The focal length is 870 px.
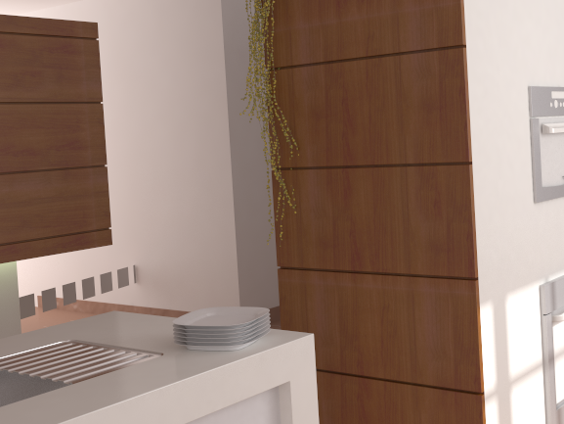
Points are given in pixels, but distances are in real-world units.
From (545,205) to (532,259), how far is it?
0.25 metres

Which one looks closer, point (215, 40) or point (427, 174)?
point (427, 174)

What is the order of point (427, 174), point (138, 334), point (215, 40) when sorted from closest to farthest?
point (138, 334) → point (427, 174) → point (215, 40)

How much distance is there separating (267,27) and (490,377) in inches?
62.1

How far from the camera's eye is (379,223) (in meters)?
3.20

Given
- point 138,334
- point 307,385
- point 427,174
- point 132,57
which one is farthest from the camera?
point 132,57

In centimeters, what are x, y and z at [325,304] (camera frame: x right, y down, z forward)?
(17, 36, 340)

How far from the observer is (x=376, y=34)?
3118 millimetres

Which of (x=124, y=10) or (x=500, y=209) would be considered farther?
(x=124, y=10)

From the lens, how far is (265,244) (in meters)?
6.30

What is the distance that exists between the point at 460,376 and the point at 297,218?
887mm

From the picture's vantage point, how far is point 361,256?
10.7 ft

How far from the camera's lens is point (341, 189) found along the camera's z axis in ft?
10.8

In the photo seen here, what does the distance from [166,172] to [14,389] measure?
4.33 meters

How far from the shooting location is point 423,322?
3122 mm

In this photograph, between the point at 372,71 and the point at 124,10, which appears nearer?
the point at 372,71

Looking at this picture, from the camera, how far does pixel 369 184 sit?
321cm

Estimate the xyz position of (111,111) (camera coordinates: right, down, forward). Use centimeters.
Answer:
(-131, -78, 678)

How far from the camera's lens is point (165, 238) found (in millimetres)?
6527

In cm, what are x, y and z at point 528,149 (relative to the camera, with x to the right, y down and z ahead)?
(95, -24, 330)

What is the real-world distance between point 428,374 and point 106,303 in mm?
4356

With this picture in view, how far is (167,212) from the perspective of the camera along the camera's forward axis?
21.3 feet

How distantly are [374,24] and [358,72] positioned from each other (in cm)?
19
